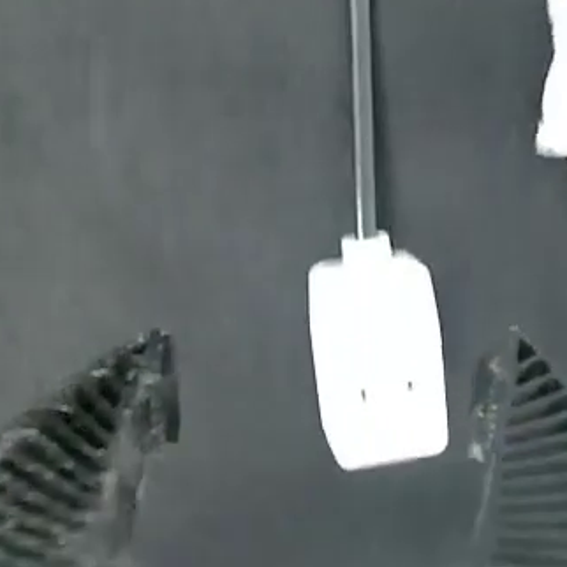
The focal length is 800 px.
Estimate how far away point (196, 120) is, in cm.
19.7
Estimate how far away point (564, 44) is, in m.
0.20
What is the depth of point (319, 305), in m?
0.21
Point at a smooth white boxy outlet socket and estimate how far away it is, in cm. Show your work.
Location: (372, 300)
Edges: (363, 240), (391, 462)
Size in the image = sqrt((391 - 363)**2 + (462 - 240)**2) = 224 px
True size ~ 5.9 cm
Distance = focal length * true size / size in the image = 800 * 5.9 / 224 = 21.1 cm
